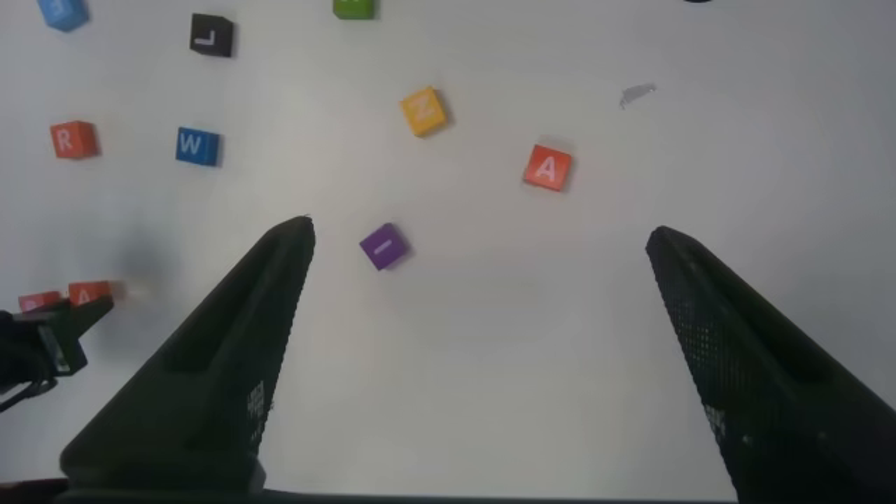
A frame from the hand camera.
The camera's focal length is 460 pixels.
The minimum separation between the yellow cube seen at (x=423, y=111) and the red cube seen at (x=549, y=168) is 2.9 inches.
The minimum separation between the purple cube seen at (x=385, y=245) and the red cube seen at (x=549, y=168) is 4.3 inches.
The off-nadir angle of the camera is 10°.
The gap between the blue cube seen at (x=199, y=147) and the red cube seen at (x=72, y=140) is 3.7 inches.
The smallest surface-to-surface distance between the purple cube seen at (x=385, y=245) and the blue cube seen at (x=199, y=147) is 6.1 inches.
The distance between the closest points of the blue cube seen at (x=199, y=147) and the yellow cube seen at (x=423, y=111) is 6.6 inches.
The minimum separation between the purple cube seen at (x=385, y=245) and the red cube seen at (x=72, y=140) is 10.8 inches.
